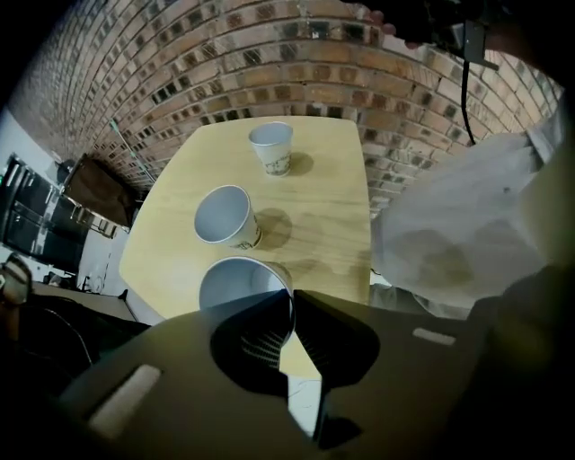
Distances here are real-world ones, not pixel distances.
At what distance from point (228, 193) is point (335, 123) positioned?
38.4 centimetres

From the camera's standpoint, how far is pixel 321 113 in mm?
359

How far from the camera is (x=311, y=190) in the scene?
0.252m

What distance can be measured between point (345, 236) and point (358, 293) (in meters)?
0.089

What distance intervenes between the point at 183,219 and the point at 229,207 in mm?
162

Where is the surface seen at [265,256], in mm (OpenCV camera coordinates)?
(-38, 50, 209)

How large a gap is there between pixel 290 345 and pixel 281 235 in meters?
0.166

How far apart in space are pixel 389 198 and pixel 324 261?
70.6 centimetres

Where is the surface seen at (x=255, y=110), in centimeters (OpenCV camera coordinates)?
(-11.7, -39.0, 37.8)

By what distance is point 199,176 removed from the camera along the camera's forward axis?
30.1cm

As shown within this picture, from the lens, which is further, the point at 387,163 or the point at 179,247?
the point at 387,163

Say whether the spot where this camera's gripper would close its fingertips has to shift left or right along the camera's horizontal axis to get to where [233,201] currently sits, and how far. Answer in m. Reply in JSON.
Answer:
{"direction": "left", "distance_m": 0.086}

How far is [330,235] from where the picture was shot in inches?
8.41

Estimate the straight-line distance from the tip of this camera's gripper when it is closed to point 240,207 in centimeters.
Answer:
13.6

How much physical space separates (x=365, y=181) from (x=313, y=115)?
0.995ft

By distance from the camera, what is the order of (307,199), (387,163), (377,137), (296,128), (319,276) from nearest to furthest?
(319,276)
(307,199)
(296,128)
(377,137)
(387,163)

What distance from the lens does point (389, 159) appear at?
448 mm

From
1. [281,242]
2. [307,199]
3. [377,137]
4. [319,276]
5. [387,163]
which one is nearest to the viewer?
[319,276]

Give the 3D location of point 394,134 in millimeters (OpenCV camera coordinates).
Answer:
(362, -313, 347)

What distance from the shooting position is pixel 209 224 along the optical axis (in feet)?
0.548

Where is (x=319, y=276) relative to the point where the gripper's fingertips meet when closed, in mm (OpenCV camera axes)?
(35, 23, 81)

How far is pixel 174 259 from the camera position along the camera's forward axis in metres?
0.219

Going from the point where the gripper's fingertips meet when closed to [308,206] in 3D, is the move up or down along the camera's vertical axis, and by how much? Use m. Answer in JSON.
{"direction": "up", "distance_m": 0.086}

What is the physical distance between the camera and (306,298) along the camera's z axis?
0.289 ft

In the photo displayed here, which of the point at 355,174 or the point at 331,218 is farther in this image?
the point at 355,174

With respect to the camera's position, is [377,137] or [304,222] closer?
[304,222]

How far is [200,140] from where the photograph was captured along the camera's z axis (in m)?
0.381
